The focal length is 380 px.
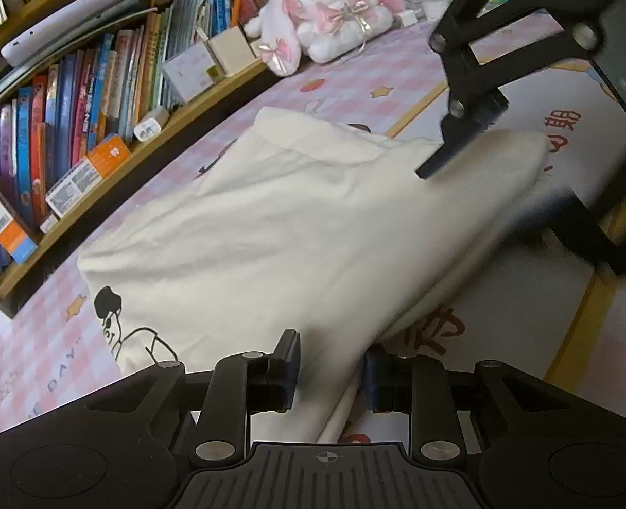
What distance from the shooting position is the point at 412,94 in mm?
354

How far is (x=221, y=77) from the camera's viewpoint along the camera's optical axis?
0.583 metres

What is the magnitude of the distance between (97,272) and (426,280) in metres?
0.286

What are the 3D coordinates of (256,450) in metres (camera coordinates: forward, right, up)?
(0.063, -0.010, -0.035)

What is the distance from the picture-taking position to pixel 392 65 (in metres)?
0.431

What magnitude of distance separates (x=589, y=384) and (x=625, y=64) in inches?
4.84

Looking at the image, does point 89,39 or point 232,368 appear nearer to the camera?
point 232,368

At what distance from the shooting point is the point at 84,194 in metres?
0.490

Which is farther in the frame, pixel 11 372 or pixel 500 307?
pixel 11 372

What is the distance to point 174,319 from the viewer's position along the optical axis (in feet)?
0.781

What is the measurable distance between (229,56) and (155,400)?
2.008ft

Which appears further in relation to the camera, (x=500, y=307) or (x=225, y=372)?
(x=500, y=307)

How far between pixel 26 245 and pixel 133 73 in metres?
0.313

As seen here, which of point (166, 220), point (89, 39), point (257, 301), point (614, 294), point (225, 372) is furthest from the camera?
point (89, 39)

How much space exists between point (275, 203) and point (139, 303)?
0.122 metres

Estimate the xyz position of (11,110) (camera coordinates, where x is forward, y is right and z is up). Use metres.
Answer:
(0.418, -0.460, 0.212)

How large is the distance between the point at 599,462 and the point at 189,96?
64.4cm

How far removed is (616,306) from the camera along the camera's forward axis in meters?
0.136

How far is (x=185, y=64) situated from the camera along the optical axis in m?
0.541

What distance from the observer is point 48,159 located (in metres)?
0.483

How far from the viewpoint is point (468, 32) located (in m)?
0.112

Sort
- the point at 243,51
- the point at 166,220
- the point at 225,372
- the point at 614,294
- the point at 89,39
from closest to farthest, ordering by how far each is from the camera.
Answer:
the point at 225,372
the point at 614,294
the point at 166,220
the point at 89,39
the point at 243,51

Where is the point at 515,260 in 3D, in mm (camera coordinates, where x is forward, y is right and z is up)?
(180, 105, -4)
